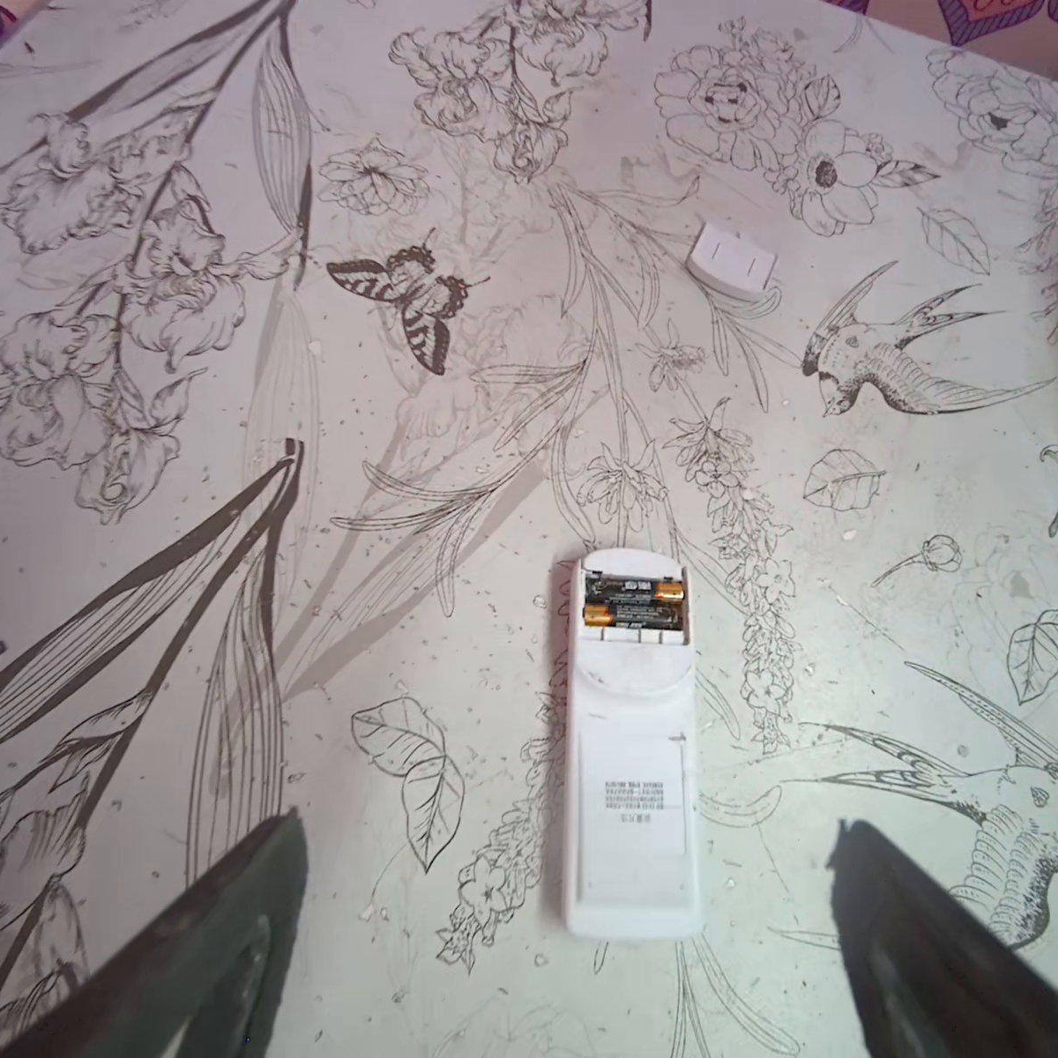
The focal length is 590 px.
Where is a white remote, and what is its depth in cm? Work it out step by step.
Location: (629, 879)
Edges: (567, 745), (694, 742)
Apparent size = sqrt((694 - 567)**2 + (745 - 742)**2) = 127 px
Actual size ~ 5.4 cm
Depth = focal length * actual size / apparent size = 590 * 5.4 / 127 = 25.1 cm
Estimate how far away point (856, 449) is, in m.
0.325
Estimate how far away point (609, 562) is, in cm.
27.4
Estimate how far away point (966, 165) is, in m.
0.409
